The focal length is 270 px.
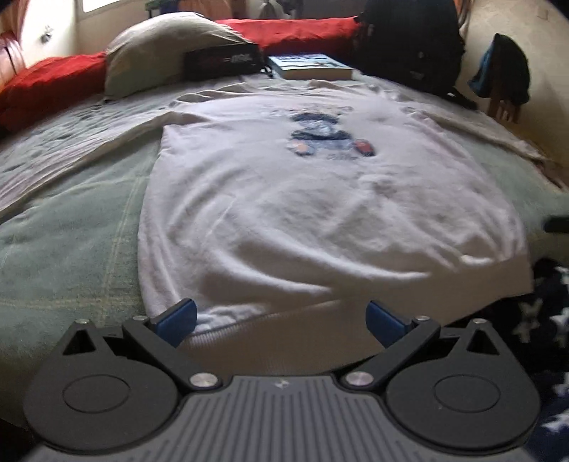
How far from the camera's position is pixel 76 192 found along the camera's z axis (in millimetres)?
224

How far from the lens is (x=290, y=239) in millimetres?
187

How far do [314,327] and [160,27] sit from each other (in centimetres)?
89.5

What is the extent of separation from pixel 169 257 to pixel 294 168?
0.467 ft

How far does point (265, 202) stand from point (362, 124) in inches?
8.83

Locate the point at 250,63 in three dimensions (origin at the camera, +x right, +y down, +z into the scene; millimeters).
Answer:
(-80, -459, 575)

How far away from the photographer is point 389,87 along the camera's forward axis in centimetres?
55.9

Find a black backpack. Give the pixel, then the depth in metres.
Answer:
(408, 42), 0.563 metres

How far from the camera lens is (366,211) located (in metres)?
0.212

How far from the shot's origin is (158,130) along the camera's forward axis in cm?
31.2

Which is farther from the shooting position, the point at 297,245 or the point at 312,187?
the point at 312,187

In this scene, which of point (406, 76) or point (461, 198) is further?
point (406, 76)

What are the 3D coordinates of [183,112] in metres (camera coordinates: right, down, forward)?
(-0.143, -0.185, 0.336)

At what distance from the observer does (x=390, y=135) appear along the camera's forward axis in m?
0.320

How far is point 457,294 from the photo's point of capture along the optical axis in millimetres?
176

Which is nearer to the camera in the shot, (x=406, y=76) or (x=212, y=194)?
(x=212, y=194)

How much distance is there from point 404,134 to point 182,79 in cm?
55.8

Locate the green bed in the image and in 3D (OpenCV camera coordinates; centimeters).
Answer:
[70, 241], at (-18.5, 0.2, 17.9)

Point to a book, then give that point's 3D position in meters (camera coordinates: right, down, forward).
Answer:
(309,65), at (0.072, -0.452, 0.579)

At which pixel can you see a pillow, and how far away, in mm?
(160, 46), 518 mm

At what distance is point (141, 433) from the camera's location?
38 mm
